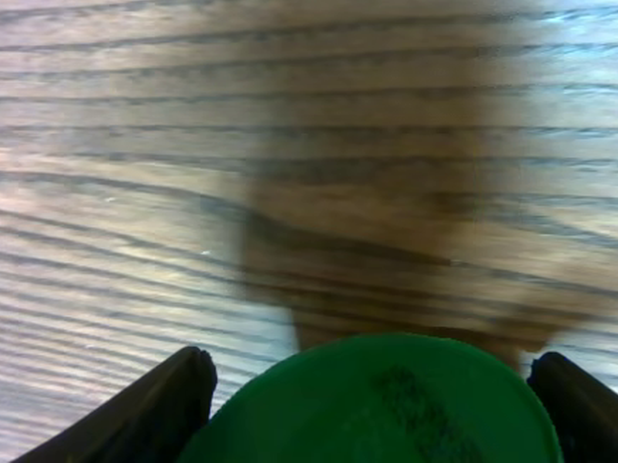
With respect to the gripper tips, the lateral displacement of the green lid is 4 mm to the right.
